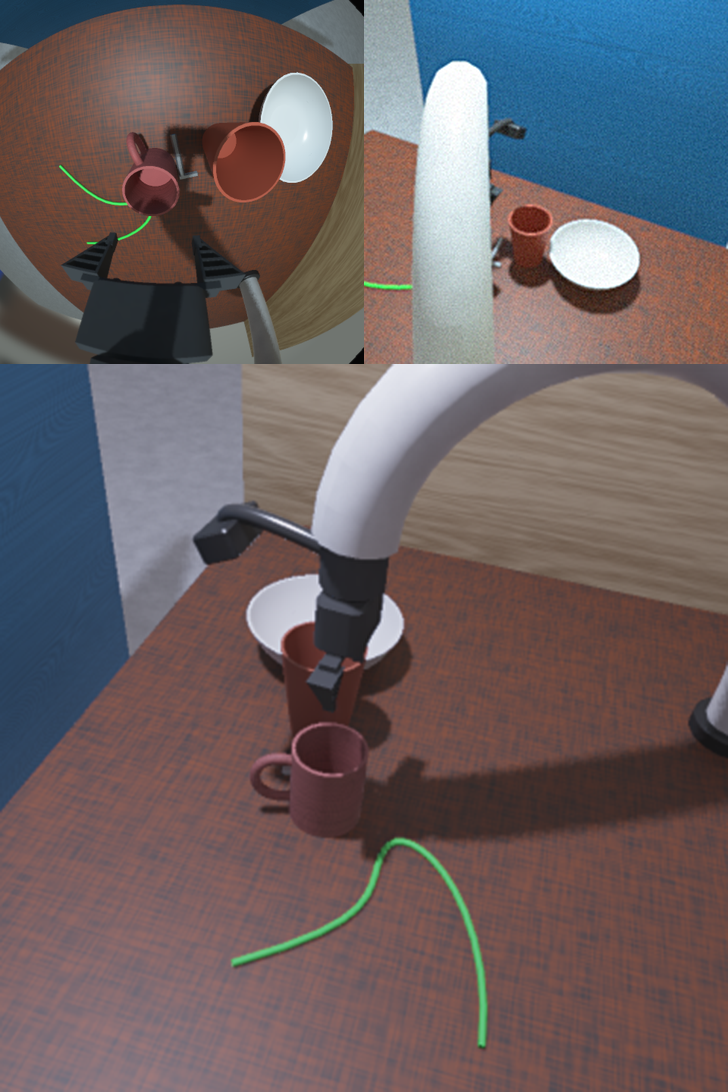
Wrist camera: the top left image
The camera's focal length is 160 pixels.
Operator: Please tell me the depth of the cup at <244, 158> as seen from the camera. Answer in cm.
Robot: 22.0 cm
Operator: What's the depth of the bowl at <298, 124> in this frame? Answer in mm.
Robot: 236 mm
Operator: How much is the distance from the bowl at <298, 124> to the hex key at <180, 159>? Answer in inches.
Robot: 9.4 in
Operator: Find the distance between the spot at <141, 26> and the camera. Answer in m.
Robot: 0.152 m
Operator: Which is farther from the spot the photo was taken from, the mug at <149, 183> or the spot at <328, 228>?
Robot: The spot at <328, 228>
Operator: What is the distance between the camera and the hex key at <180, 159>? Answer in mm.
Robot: 245 mm
